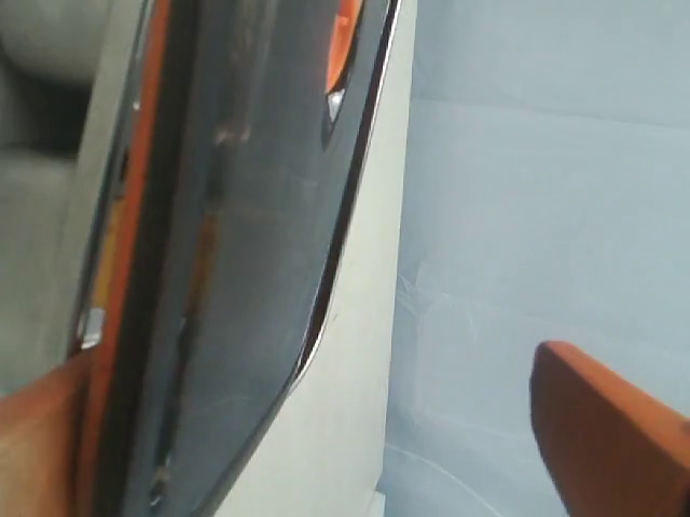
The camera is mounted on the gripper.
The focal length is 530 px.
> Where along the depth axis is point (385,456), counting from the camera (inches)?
33.4
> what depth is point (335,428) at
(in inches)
20.9
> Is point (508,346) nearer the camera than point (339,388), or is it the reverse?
point (339,388)
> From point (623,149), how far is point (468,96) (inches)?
6.2
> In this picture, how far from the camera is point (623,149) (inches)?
20.4
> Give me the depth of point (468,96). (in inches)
22.0
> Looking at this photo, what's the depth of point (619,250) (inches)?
22.1
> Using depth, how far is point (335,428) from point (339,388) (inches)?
1.9
